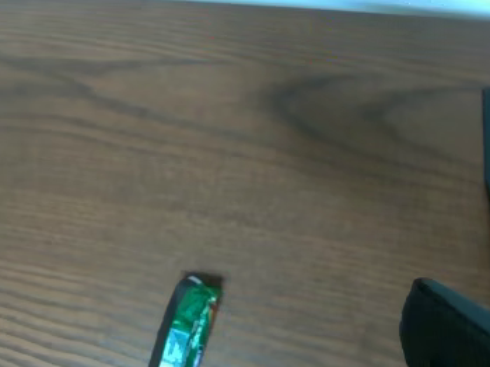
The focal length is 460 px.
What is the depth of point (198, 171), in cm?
38.8
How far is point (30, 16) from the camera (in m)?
0.47
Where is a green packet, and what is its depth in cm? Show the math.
Pixel: (188, 322)
Edges: (159, 327), (206, 342)
Size in pixels = √((206 − 159)² + (342 − 327)²) = 49 px
True size ≈ 3.5 cm
Depth = focal length × true size / size in pixels = 460 × 3.5 / 49 = 32.9 cm
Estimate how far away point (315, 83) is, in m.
0.40
